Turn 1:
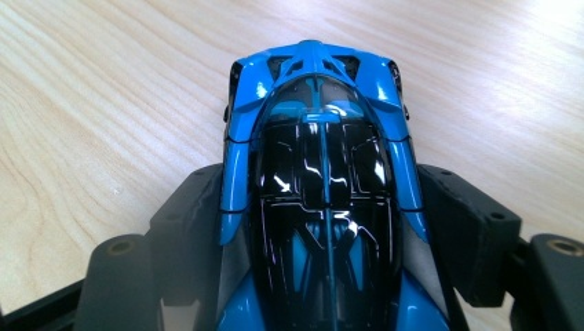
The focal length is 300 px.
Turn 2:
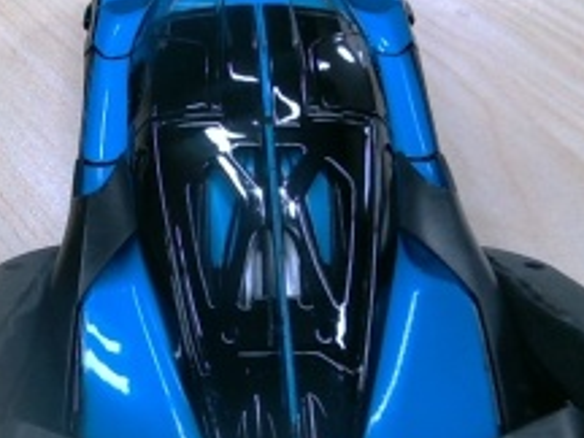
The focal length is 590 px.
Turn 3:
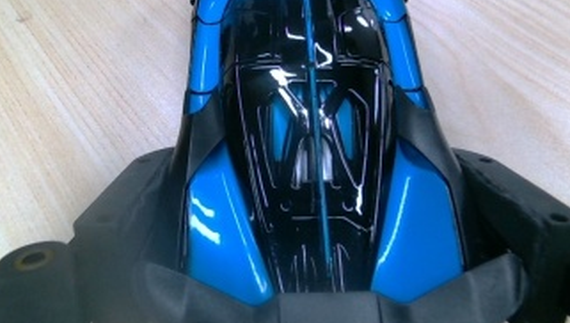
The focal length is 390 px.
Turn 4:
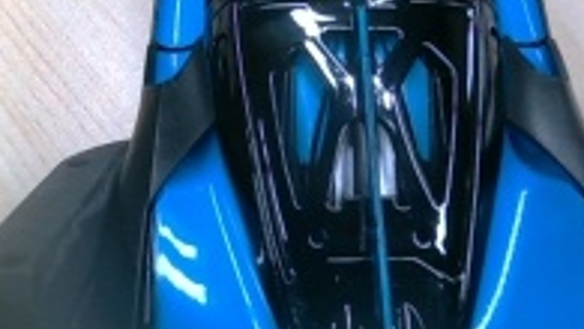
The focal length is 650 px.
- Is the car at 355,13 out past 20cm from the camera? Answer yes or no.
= no
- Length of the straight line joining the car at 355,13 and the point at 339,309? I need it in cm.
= 3.9
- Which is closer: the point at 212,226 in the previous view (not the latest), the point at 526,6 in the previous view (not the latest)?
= point at 212,226 in the previous view (not the latest)
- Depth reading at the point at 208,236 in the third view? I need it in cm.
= 7.2
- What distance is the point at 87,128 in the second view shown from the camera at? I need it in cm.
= 10.1
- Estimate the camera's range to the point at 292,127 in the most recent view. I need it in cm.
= 8.4
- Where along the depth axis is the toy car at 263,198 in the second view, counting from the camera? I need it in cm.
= 8.5
